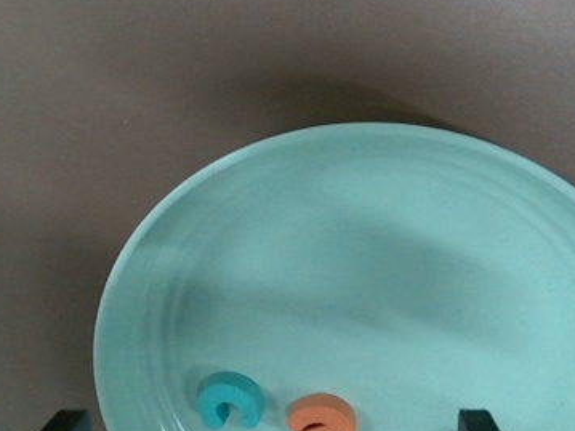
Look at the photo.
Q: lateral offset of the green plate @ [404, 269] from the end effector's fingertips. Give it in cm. 4.1 cm right
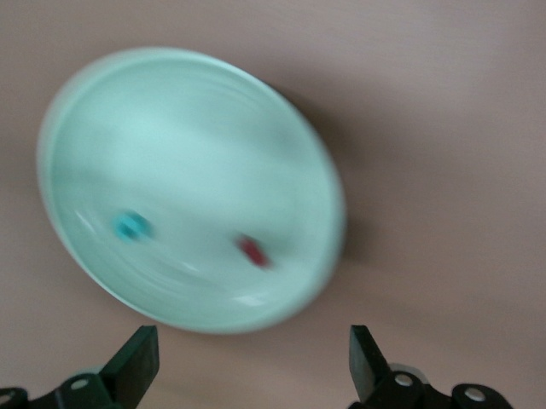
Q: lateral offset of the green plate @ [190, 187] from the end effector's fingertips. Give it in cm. 5.0 cm left
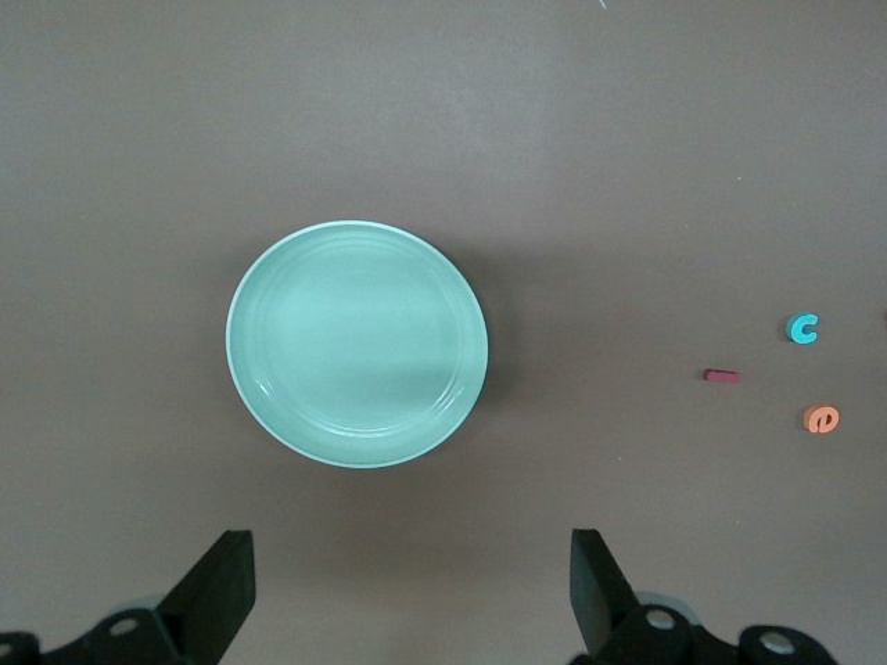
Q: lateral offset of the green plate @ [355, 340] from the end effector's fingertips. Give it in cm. 6.4 cm left
